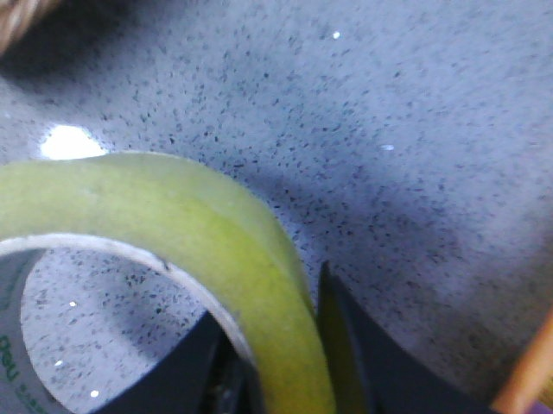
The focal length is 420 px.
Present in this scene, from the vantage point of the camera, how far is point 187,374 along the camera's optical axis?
0.235 ft

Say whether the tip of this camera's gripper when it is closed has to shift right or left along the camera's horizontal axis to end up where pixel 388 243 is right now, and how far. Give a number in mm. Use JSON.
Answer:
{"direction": "right", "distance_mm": 55}

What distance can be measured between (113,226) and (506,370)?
0.22 meters

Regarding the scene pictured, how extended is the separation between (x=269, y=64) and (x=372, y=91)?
5.4cm

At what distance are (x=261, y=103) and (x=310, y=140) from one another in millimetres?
31

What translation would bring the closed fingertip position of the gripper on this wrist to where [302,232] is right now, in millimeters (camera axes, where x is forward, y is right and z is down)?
(97, 12, -14)

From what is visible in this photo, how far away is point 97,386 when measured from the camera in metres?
0.21

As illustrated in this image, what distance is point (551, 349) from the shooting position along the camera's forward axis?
0.569ft

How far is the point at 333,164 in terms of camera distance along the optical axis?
0.703 ft

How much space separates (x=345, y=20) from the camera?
0.707 feet

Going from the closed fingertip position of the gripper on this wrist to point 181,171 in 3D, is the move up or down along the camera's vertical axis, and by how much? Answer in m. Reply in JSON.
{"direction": "up", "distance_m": 0.038}

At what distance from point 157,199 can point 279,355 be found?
37 mm

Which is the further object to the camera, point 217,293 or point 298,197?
point 298,197

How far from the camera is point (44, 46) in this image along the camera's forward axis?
0.21 meters

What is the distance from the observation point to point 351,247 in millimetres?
215

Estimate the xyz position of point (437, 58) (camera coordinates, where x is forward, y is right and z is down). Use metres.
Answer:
(0.218, 0.083, -0.071)

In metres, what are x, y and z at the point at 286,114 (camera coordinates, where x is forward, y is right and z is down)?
(0.213, 0.006, -0.042)

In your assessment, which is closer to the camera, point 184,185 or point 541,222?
point 184,185

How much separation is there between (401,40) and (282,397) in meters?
0.19

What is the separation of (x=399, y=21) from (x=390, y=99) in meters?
0.04

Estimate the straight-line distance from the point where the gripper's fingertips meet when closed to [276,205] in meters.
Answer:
0.10

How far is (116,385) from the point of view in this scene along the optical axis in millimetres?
209

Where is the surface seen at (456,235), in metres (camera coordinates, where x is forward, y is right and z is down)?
(0.217, 0.093, 0.019)

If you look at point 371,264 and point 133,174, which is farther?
point 371,264

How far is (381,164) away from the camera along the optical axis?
21.6cm
